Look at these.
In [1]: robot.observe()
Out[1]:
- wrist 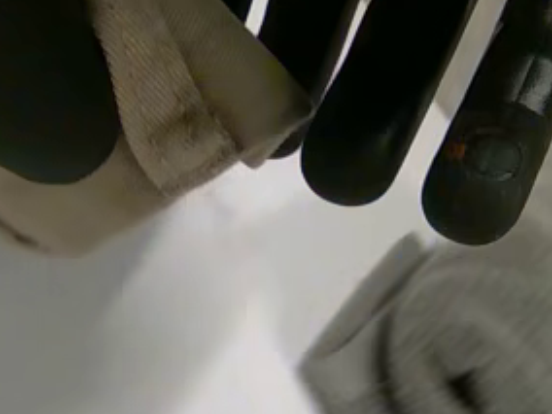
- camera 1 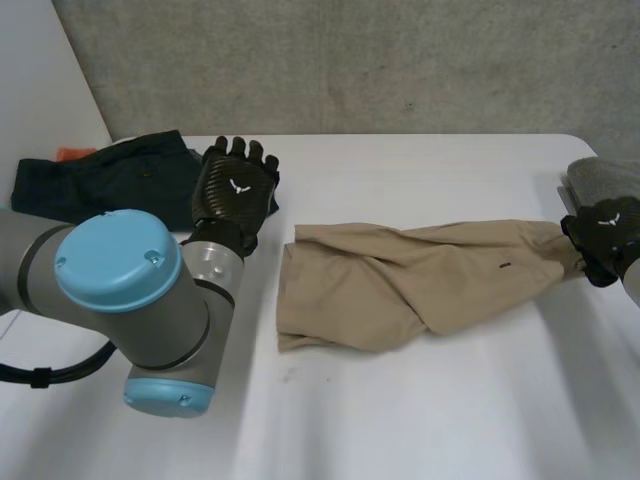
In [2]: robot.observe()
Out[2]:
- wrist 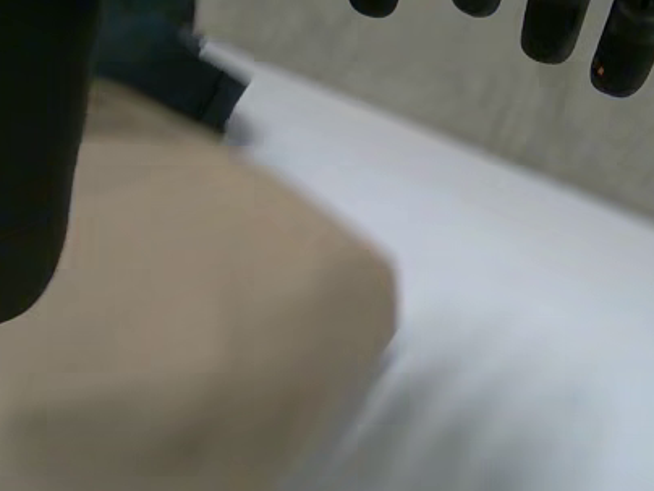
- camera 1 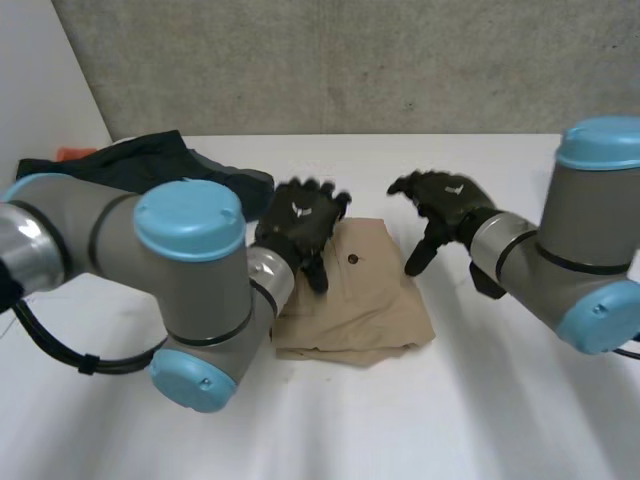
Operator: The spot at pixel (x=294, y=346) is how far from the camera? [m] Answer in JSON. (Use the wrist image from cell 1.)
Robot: {"answer_m": 0.314}
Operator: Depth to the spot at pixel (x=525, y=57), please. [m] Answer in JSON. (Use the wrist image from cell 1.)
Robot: {"answer_m": 0.116}
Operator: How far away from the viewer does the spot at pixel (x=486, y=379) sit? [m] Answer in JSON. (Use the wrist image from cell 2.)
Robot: {"answer_m": 0.297}
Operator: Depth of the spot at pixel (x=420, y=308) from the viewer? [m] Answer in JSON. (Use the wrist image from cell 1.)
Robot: {"answer_m": 0.326}
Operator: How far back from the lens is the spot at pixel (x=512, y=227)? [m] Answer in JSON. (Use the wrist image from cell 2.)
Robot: {"answer_m": 0.482}
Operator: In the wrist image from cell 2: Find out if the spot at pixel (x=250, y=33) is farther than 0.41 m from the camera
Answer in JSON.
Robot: {"answer": true}
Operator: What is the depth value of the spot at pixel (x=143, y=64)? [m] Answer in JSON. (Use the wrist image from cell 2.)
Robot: {"answer_m": 0.412}
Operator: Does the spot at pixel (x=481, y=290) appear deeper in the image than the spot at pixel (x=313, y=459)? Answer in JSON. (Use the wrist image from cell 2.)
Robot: {"answer": true}
